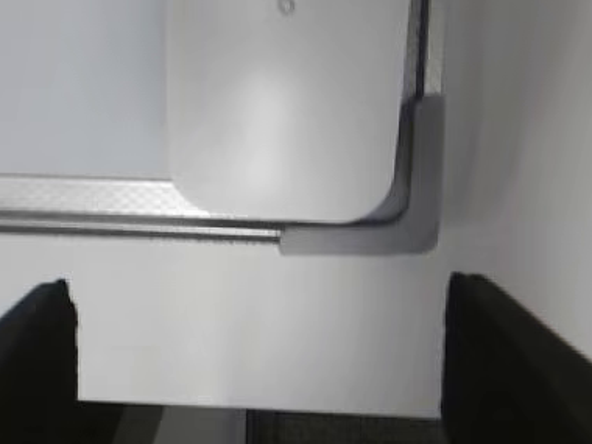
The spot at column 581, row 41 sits 225 mm from the camera.
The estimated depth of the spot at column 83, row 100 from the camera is 228 mm.
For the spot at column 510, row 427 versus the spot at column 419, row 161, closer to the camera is the spot at column 510, row 427.
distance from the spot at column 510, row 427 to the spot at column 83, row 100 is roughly 172 mm
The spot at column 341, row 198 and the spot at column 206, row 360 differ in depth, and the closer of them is the spot at column 341, row 198.
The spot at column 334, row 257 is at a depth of 247 mm.
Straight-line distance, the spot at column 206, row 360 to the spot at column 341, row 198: 87 mm.
